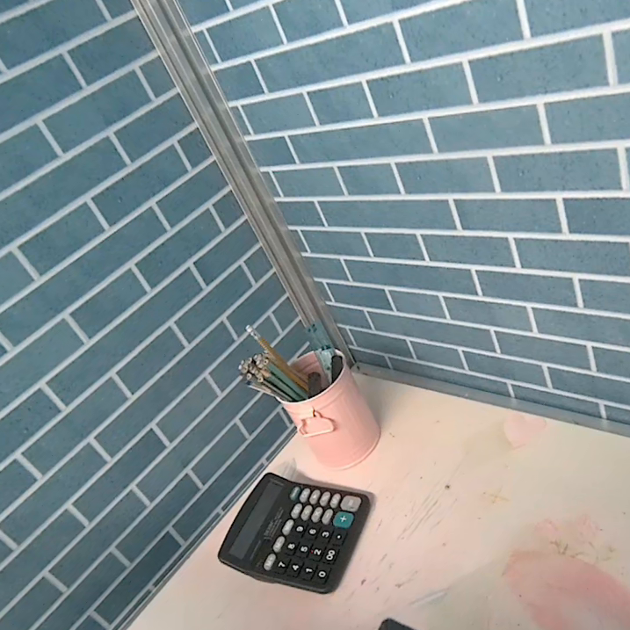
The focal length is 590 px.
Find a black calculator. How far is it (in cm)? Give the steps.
Location: (297, 524)
Edge pixels: (281, 583), (304, 483)
Size in pixels = sqrt((304 - 281)^2 + (583 - 483)^2) = 103 px
True size ≈ 11.4 cm
Depth = focal length * true size / size in pixels = 590 * 11.4 / 103 = 65.3 cm
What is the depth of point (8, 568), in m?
0.65
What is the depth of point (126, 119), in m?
0.67
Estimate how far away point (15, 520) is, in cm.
65.0
